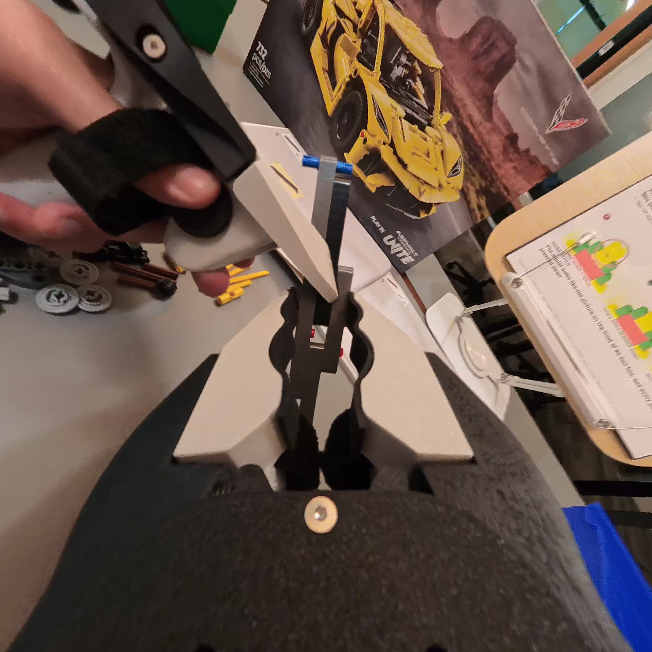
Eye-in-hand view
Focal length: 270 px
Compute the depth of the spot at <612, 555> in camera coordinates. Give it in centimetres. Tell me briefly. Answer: 30.5 cm.
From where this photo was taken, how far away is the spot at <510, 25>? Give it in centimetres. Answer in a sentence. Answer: The spot at <510, 25> sits about 26.6 cm away.
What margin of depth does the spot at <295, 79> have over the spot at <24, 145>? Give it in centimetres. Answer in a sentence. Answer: That's about 26.1 cm.
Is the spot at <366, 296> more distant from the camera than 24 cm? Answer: yes
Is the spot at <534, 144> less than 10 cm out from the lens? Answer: no
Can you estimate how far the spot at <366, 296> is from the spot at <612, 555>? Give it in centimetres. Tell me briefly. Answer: Roughly 40.0 cm in a straight line.
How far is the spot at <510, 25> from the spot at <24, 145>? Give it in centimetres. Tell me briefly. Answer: Around 40.3 cm, point to point.
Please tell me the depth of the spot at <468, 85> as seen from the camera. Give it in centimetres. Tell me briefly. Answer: Around 29.9 cm.
